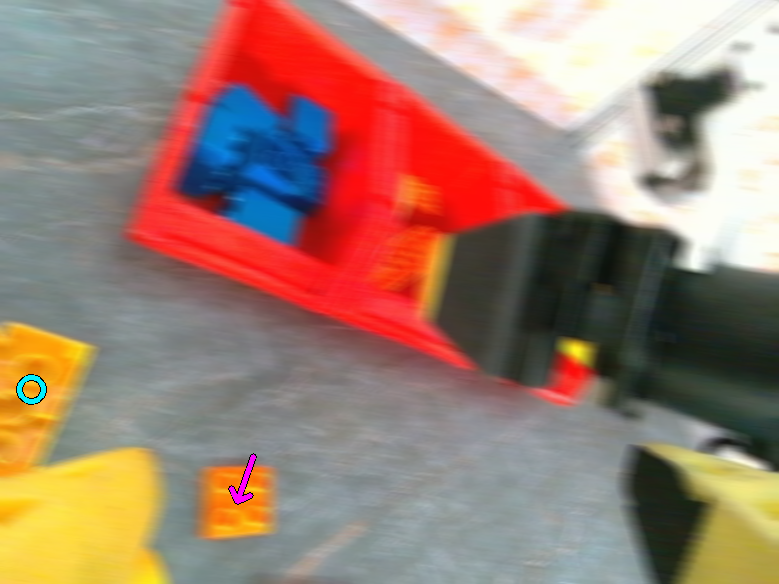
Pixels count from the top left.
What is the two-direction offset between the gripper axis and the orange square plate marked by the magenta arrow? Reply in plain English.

To aim the arm at the orange square plate marked by the magenta arrow, jog it 7.5 cm left and 12.3 cm down.

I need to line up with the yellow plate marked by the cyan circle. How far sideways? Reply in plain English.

Centering the tool tip on the yellow plate marked by the cyan circle calls for a sideways translation of 14.6 cm left.

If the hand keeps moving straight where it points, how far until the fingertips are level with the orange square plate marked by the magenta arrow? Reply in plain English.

Looking down the gripper's axis, the fingertips are behind the orange square plate marked by the magenta arrow by 9.6 cm.

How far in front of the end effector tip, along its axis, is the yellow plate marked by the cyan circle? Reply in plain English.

The remaining forward travel before the fingers are even with the yellow plate marked by the cyan circle is 8.5 cm.

